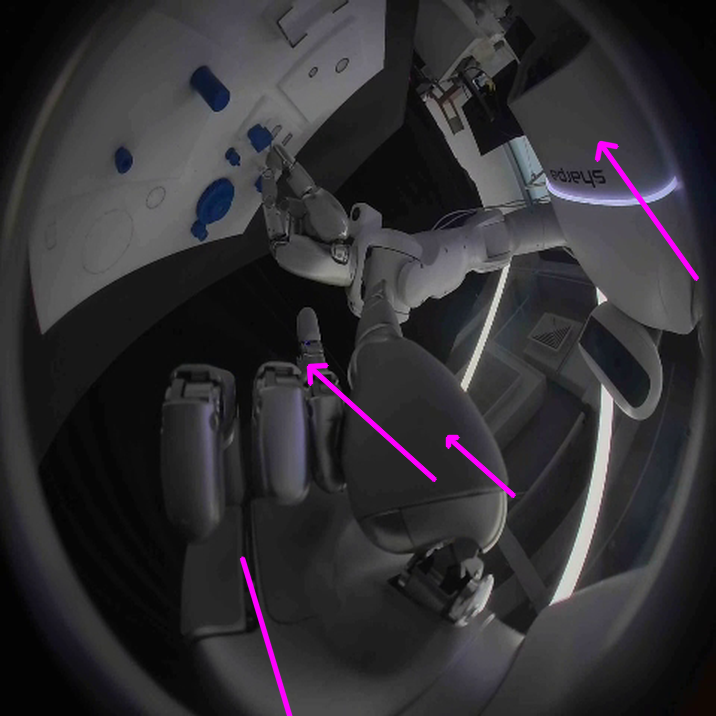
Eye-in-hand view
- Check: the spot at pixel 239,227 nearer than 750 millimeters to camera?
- Yes
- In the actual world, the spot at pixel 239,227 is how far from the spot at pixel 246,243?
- 104 millimeters
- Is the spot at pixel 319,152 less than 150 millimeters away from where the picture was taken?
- No
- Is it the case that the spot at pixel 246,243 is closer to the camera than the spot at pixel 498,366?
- Yes
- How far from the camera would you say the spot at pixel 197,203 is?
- 185 millimeters
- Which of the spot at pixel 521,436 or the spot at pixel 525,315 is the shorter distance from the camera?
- The spot at pixel 521,436
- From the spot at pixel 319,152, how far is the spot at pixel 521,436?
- 2529 millimeters
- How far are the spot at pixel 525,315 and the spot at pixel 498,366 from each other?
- 760 millimeters
